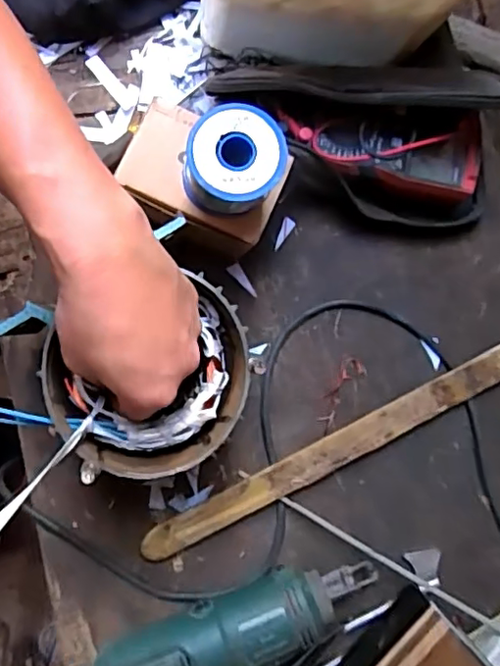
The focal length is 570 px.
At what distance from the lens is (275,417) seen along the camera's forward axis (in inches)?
19.70

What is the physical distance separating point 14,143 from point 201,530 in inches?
13.36

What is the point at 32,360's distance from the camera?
18.08 inches

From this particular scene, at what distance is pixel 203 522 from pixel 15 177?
1.055 feet

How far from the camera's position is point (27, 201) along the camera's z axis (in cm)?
25.5

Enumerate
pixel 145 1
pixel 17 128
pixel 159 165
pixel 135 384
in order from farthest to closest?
pixel 145 1 > pixel 159 165 > pixel 135 384 > pixel 17 128

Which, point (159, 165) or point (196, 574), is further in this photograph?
point (196, 574)

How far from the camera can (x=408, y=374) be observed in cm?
50.7

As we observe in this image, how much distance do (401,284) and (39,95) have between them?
0.350 metres

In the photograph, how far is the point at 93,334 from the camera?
285 millimetres

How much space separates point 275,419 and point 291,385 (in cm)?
3.0

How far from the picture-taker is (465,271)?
0.513 meters

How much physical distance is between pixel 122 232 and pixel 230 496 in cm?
27.6

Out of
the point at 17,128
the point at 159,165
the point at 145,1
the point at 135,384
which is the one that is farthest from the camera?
the point at 145,1

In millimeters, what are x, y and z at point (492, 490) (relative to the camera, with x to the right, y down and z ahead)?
(183, 113, 514)

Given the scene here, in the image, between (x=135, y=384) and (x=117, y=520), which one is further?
(x=117, y=520)

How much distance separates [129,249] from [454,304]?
328mm

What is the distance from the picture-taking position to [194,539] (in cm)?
48.3

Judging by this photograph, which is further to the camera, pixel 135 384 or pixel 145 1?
pixel 145 1

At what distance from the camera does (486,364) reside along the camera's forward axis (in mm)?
501

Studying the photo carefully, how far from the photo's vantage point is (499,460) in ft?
1.690

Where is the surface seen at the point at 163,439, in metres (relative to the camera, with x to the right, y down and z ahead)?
(-0.057, 0.062, 0.374)

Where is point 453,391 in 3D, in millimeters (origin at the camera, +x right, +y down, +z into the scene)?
(155, 38, 498)
